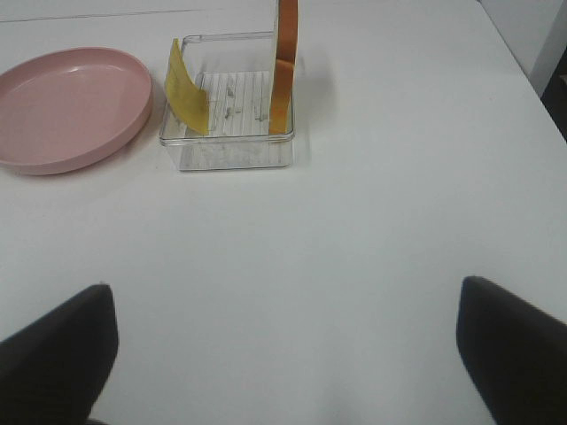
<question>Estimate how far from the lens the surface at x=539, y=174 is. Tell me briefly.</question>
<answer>That's 43.2cm.</answer>
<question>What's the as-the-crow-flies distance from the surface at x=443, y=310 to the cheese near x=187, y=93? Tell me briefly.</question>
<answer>Straight line: 34.4cm.</answer>
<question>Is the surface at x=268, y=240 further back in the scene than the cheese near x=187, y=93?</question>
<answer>no</answer>
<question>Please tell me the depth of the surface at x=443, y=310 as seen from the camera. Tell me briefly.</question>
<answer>The depth is 35.1cm.</answer>
